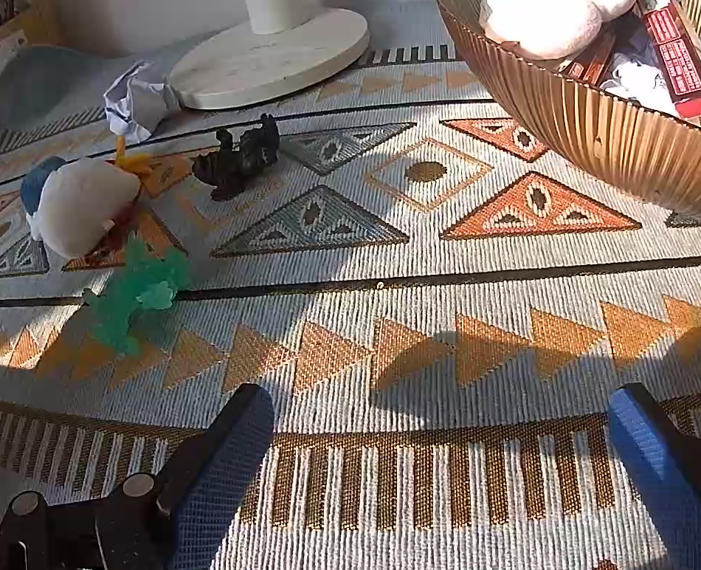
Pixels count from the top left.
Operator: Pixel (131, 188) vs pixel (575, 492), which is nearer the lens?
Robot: pixel (575, 492)
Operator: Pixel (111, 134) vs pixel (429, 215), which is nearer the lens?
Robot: pixel (429, 215)
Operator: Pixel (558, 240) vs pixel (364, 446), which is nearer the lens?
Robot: pixel (364, 446)
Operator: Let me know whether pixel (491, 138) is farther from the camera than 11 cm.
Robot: yes
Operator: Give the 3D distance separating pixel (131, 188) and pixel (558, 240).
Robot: about 20.6 cm
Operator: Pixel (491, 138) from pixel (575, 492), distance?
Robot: about 17.1 cm
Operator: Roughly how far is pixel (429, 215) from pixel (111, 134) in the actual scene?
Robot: about 26.1 cm
